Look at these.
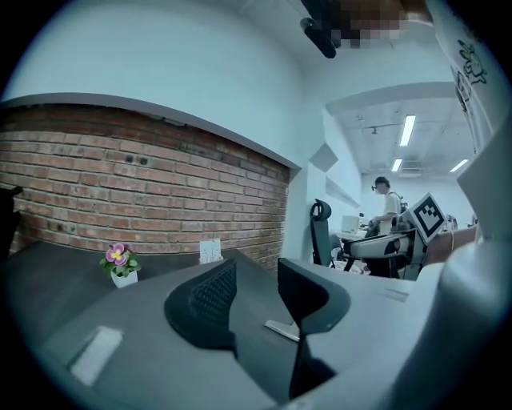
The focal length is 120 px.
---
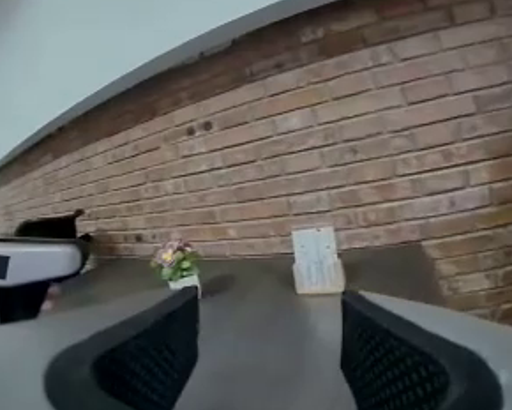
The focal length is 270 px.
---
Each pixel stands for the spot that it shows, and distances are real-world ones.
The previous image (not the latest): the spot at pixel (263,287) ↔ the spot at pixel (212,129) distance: 751 millimetres
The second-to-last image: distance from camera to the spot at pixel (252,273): 488 millimetres
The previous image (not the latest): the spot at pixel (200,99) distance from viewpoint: 435 millimetres
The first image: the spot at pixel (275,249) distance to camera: 1009 millimetres
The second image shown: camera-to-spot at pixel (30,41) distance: 1023 millimetres
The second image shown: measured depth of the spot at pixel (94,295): 751 millimetres
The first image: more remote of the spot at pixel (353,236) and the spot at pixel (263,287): The spot at pixel (353,236)
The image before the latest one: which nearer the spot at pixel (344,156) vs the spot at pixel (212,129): The spot at pixel (212,129)
